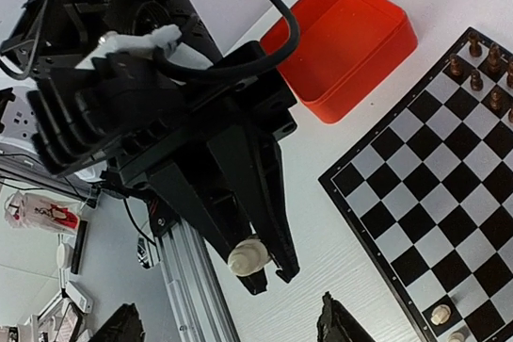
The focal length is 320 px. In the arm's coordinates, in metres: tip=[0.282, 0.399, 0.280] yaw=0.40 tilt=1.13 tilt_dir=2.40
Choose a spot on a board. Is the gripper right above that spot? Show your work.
Board: pixel (436, 189)
Going straight down, the gripper lands at: (403, 303)
Gap right in the picture ~ 0.056 m
Gap up in the picture ~ 0.107 m
Picture right, in the arm's axes = (cos(yaw), sin(yaw)) = (cos(0.40), sin(0.40)) = (0.921, 0.389)
Picture up, in the arm's axes = (-sin(yaw), cos(yaw)) = (-0.389, 0.921)
Move = gap right * picture right + gap up * picture up = 0.056 * (0.921, 0.389) + 0.107 * (-0.389, 0.921) = (0.010, 0.120) m
Goal = tip + move = (0.282, 0.399) + (0.010, 0.120) = (0.292, 0.519) m
Length of the move = sqrt(0.010**2 + 0.120**2) = 0.120 m
Lined up (within 0.02 m)? 0.120 >= 0.02, so no
